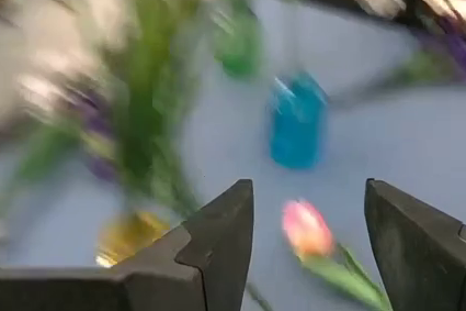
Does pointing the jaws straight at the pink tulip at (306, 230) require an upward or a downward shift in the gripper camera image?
Down
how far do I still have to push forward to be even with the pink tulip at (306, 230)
18.0 cm
